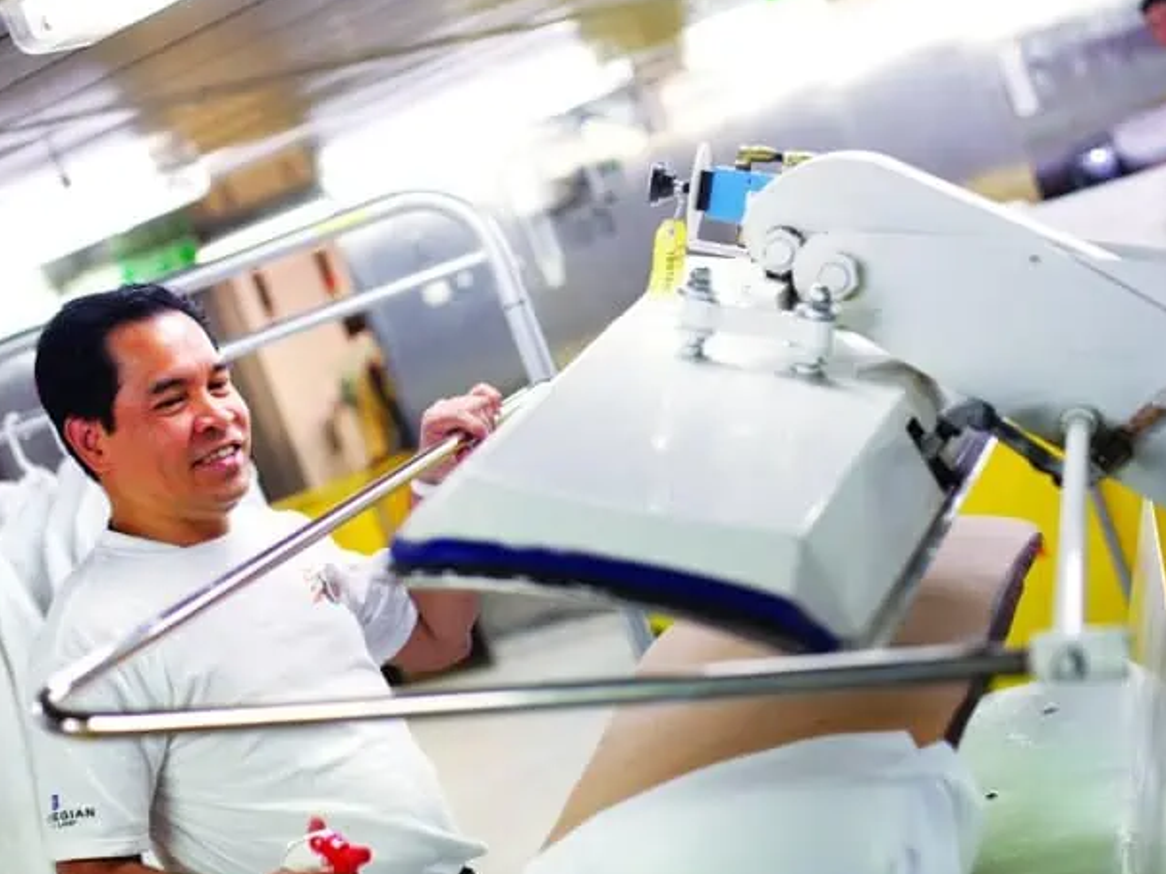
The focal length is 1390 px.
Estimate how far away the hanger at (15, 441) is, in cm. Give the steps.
Opposite edges: (7, 413), (30, 474)
True span ≈ 11.1 cm
Span in the image = √((30 − 7)² + (474 − 413)²) = 65 px
Depth = focal length × true span / span in the image = 1390 × 11.1 / 65 = 237.4 cm
